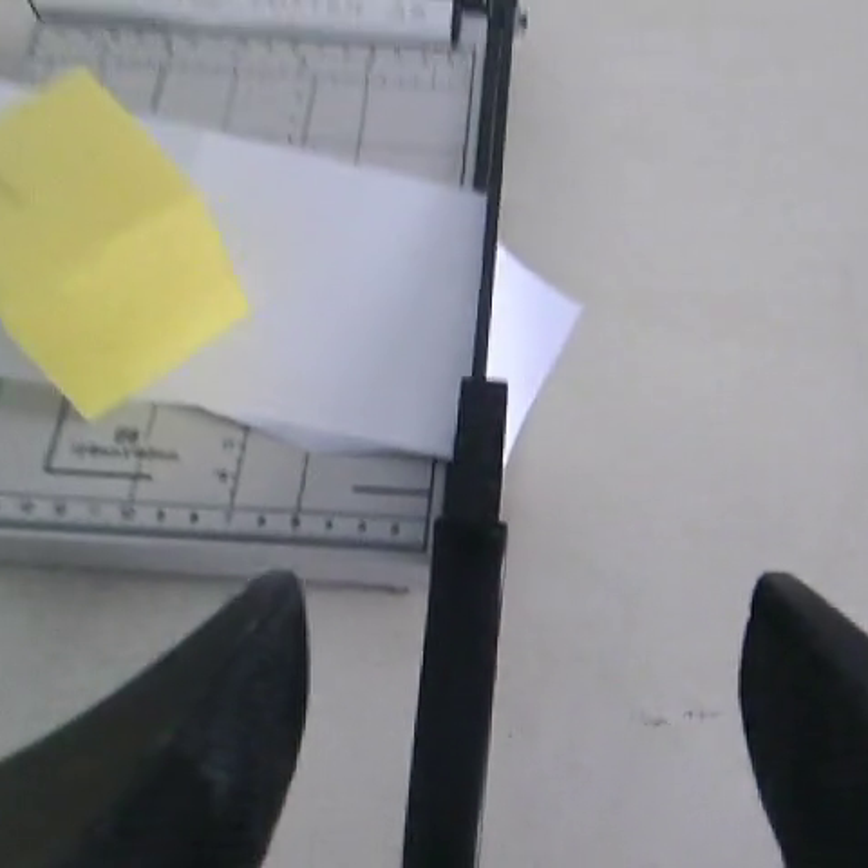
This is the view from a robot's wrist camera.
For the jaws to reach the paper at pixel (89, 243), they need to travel one hundred eighteen millimetres left, twenty-seven millimetres up and one hundred forty-three millimetres forward.
